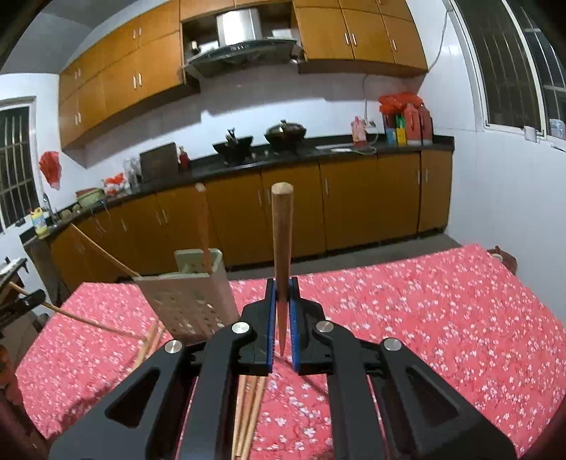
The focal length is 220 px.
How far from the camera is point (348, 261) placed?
150.2 cm

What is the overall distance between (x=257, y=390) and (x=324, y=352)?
231 millimetres

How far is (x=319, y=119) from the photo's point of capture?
169.2 cm

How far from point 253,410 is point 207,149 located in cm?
191.0

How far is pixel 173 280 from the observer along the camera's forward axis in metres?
0.242

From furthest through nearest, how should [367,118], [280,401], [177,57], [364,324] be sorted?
[367,118]
[177,57]
[364,324]
[280,401]

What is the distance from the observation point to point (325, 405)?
191 millimetres

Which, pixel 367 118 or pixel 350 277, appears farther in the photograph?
pixel 367 118

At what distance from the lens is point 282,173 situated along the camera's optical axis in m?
1.326

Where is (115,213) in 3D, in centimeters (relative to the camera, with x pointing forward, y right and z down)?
(134.5, -130.8, -13.1)

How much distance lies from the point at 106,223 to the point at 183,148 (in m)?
0.947

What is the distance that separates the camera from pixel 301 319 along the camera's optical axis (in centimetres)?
7.9

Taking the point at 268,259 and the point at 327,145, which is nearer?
the point at 268,259

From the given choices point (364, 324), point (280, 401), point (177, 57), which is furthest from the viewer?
point (177, 57)

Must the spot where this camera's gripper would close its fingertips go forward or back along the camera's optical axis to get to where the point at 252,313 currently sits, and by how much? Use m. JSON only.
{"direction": "back", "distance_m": 0.046}

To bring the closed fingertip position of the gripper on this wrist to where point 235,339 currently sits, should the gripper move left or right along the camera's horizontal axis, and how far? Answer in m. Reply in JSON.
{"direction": "left", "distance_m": 0.017}

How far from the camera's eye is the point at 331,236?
1518 mm

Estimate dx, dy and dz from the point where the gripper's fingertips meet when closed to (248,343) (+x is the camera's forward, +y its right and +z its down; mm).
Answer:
(-61, -13, 3)

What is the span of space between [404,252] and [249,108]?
1697 mm

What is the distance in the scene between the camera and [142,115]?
5.135ft

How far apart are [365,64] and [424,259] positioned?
5.477ft

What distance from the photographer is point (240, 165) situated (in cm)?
133.7

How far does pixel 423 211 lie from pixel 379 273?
55.70 inches

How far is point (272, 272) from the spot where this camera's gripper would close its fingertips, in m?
1.433

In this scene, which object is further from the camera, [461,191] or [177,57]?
[461,191]

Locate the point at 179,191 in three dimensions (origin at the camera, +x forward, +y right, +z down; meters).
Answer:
(1.329, -0.684, -0.253)

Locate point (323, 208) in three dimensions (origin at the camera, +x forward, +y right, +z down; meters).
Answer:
(1.432, 0.274, -0.139)
